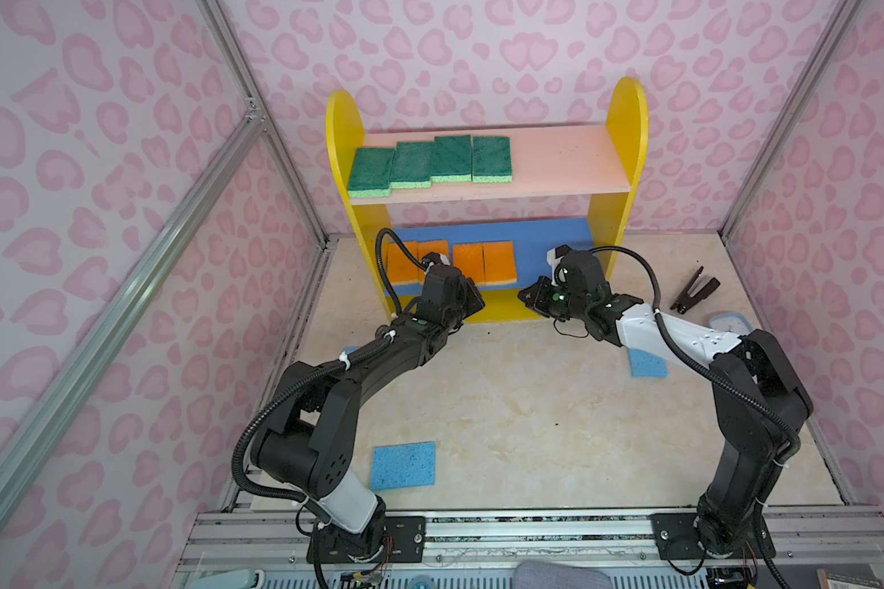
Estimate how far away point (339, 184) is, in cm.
69.5
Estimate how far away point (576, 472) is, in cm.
82.3
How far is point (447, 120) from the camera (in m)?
0.999
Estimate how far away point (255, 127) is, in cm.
90.1
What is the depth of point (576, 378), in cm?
94.8
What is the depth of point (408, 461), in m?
0.823
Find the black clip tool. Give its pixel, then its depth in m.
(686, 300), 1.050 m
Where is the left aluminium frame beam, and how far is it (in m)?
(229, 156), 0.826 m
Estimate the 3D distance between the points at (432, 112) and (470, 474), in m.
0.786
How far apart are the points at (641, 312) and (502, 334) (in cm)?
43.7
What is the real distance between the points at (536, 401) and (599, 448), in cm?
15.7
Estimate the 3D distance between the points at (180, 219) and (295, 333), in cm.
42.6
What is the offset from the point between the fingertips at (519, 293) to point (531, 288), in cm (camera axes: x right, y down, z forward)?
2.2, -1.3, -3.3
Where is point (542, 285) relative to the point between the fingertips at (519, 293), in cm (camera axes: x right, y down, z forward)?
3.9, -2.1, -10.2
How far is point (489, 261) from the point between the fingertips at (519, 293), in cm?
11.3
